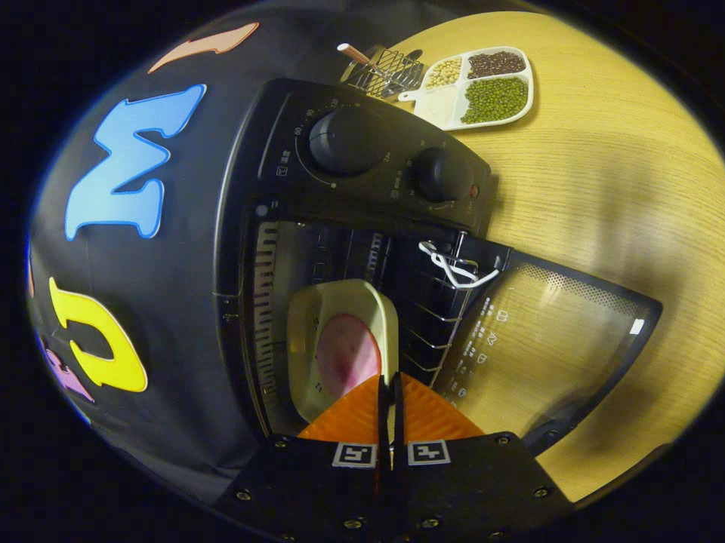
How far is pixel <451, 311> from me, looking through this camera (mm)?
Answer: It's roughly 141 mm from the lens.
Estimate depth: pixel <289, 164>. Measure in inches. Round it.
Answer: Estimated at 4 in.
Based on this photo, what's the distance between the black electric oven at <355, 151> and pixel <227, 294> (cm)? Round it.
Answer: roughly 9 cm
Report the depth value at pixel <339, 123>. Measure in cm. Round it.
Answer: Its depth is about 8 cm.
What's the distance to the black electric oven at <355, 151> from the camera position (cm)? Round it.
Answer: It's roughly 9 cm from the lens.
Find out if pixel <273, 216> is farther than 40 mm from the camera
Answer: Yes.
